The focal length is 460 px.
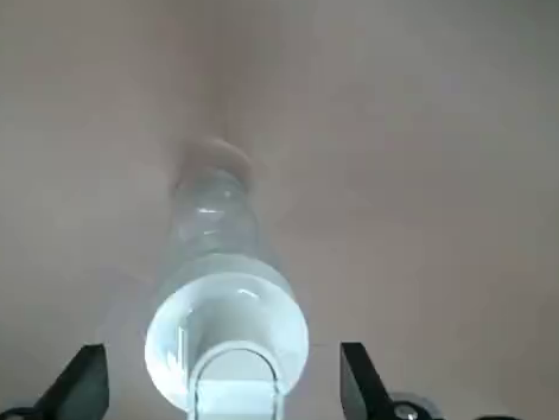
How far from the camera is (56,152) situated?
13.68 inches

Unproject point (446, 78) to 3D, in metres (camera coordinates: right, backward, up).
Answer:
(0.140, -0.390, 0.111)

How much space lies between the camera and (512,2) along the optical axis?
38.4 centimetres

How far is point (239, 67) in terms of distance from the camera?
1.171 ft

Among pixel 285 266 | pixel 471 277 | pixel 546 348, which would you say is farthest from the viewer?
pixel 546 348

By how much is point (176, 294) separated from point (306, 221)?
0.806ft

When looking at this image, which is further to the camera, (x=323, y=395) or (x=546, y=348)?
(x=546, y=348)

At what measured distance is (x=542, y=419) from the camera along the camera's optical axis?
0.502 meters

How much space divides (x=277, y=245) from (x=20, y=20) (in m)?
0.265

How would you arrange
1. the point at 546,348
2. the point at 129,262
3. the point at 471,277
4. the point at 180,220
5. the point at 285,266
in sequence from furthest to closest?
the point at 546,348
the point at 471,277
the point at 285,266
the point at 129,262
the point at 180,220

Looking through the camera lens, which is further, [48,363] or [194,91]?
[48,363]

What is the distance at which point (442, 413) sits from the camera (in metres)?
0.477

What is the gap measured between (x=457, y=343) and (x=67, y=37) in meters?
0.439

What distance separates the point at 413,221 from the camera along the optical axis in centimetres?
41.8

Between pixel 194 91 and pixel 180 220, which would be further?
pixel 194 91

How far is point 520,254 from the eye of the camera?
0.446m

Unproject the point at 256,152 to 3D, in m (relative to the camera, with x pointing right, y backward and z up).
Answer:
(-0.019, -0.377, 0.048)

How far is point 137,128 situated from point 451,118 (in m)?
0.264

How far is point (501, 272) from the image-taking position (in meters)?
0.448

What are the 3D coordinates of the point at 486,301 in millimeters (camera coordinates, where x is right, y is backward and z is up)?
(196, -453, -87)

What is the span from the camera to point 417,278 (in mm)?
433

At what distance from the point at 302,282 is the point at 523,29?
0.288 meters

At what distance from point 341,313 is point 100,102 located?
0.276 meters
